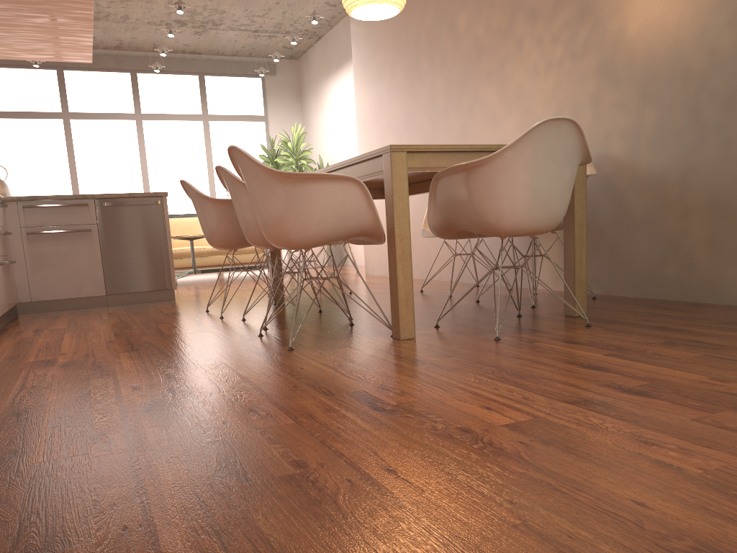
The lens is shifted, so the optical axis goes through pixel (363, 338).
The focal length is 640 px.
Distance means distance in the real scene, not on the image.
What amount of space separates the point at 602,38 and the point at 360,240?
2056 mm

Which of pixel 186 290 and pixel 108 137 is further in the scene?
pixel 108 137

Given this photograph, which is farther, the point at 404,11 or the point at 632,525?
the point at 404,11

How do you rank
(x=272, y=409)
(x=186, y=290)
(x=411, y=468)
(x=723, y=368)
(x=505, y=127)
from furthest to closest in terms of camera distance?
(x=186, y=290) → (x=505, y=127) → (x=723, y=368) → (x=272, y=409) → (x=411, y=468)

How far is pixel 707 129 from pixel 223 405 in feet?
9.18

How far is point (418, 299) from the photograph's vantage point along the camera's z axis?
4.32 meters

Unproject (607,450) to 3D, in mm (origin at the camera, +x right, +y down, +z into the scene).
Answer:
(491, 226, 1282)

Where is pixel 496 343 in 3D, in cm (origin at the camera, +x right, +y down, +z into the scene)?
(52, 2, 251)

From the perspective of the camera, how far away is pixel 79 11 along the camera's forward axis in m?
5.80

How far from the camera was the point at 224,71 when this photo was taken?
33.3ft

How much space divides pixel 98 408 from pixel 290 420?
0.64 metres

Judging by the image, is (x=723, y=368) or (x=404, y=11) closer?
(x=723, y=368)

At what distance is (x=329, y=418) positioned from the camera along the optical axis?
1.62 m

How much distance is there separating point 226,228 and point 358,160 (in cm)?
130

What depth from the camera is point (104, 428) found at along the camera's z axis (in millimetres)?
1654

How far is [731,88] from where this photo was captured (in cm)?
303

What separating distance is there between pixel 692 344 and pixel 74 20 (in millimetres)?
6224

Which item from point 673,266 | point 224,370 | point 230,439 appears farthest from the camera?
point 673,266

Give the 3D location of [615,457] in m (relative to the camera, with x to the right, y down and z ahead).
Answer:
(0.49, 0.23, 1.24)

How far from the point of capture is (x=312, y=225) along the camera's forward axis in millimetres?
2649

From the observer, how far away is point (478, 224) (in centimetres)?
269

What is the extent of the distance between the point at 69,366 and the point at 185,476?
1548mm

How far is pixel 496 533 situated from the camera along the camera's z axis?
0.96 meters
